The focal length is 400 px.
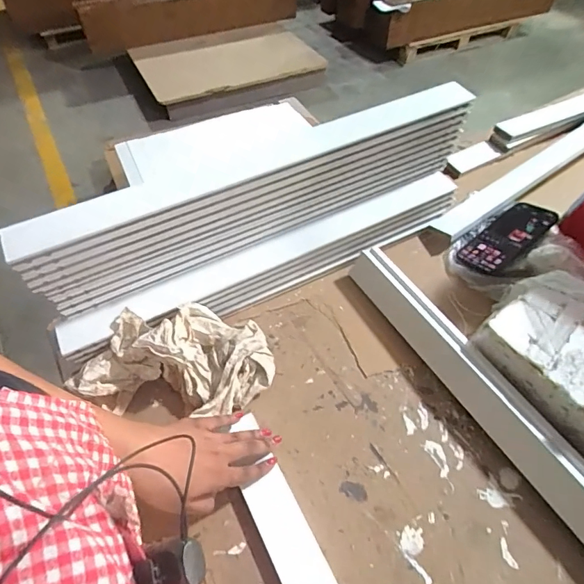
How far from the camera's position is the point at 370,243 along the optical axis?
2.285 ft

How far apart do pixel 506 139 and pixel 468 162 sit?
0.095 m

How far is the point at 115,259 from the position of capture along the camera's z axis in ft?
1.646

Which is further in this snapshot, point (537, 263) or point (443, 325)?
point (537, 263)

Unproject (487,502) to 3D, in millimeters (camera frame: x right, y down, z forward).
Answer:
(238, 256, 489)

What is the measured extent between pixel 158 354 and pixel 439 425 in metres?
0.387

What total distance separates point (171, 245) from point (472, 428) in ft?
1.563

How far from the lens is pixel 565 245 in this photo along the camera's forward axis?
66.0 cm

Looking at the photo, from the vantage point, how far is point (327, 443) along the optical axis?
52.3cm

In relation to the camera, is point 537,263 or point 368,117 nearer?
point 368,117

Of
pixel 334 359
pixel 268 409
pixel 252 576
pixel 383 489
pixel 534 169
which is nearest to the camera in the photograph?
pixel 252 576

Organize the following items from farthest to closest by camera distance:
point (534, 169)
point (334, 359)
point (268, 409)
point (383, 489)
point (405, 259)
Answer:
point (534, 169) > point (405, 259) > point (334, 359) > point (268, 409) > point (383, 489)

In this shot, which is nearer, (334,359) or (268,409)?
(268,409)

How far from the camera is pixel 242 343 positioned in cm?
55.2

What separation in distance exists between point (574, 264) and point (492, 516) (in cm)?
42.1

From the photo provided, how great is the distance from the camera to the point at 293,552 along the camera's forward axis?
0.440 m

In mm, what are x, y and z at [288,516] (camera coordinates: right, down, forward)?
(-4, 258, 460)

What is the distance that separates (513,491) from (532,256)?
1.206 ft

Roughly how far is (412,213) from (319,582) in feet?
1.799

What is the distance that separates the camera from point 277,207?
58.4cm

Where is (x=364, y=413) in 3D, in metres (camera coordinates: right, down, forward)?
(0.100, 0.167, 0.552)

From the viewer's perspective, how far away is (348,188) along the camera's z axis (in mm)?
639

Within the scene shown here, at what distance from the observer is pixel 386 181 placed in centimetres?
69.2
